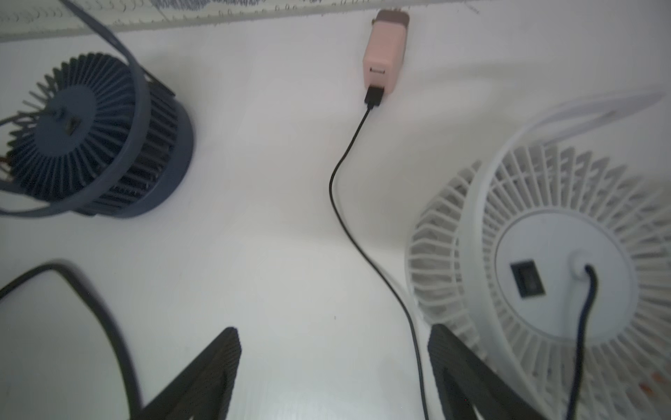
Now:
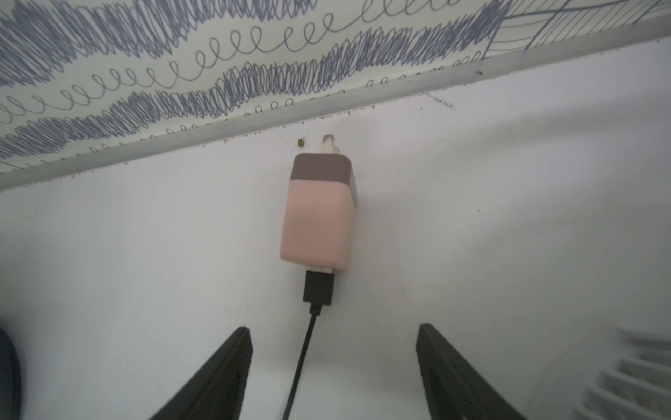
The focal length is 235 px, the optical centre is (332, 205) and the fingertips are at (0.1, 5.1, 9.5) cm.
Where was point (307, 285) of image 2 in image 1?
[367, 94]
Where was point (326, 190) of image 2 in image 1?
[394, 28]
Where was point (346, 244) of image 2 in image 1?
[398, 61]
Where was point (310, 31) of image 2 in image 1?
out of view
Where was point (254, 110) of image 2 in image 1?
[340, 1]
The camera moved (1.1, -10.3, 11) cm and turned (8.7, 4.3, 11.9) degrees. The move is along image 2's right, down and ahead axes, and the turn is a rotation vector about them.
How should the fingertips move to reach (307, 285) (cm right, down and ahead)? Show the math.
Same point in image 1: (367, 94)
Lens distortion: small, but non-square pixels can throw off triangulation
Depth by eye ≈ 11.3 cm
Right of the camera ≈ -1.2 cm
Down from the camera ≈ 3.5 cm
From the fingertips = (right, down, depth) − fingertips = (-1.2, 3.5, 11.3) − (0.1, 5.1, 9.5) = (-1.3, -1.6, 1.8) cm
Is that point where the fingertips would close? no
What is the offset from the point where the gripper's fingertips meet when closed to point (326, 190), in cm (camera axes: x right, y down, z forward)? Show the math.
Same point in image 1: (394, 28)
Lens distortion: small, but non-square pixels can throw off triangulation
Depth by eye ≈ 10.5 cm
Right of the camera = (x − centre x) × depth ÷ focal length = (326 − 332) × 10.5 ÷ 235 = -0.3 cm
Down from the camera = (y − centre y) × depth ÷ focal length = (190 − 205) × 10.5 ÷ 235 = -0.7 cm
From the fingertips = (right, down, depth) − fingertips = (-0.3, -0.7, 10.5) − (0.1, 5.1, 9.5) = (-0.4, -5.8, 1.0) cm
Is that point where the fingertips would close? no
